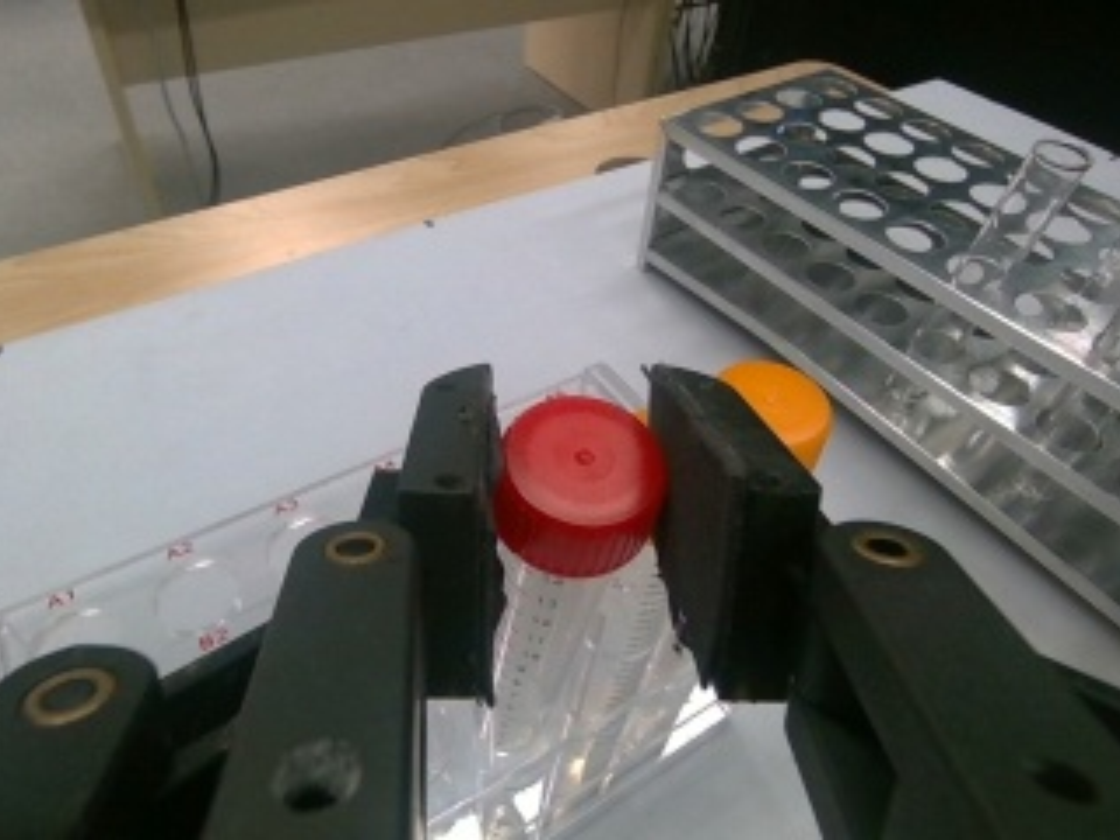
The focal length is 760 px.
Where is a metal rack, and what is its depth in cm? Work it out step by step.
Location: (820, 197)
Edge pixels: (896, 446), (1091, 193)
Span in pixels = √((1091 - 896)² + (446 - 193)²) = 319 px
True span ≈ 11.5 cm
Depth = focal length × true span / span in pixels = 760 × 11.5 / 319 = 27.4 cm
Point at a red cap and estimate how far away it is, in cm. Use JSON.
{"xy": [561, 498], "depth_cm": 9.5}
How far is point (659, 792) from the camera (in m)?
0.198
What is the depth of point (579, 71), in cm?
197.1
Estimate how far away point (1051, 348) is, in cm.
21.3
